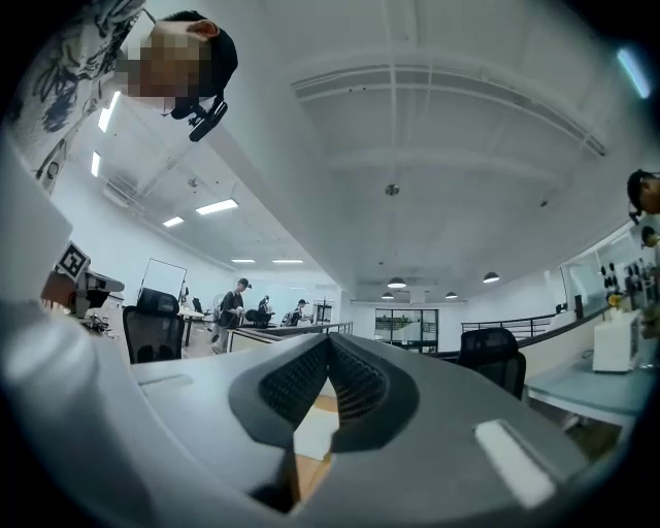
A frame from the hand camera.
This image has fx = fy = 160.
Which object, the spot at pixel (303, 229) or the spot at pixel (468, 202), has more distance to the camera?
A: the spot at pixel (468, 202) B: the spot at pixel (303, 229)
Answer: A
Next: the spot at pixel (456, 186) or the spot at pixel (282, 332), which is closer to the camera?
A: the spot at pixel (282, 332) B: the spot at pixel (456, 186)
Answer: A
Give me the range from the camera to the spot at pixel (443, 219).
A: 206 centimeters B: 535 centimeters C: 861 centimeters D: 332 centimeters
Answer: D
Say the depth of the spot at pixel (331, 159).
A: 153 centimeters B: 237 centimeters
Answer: B
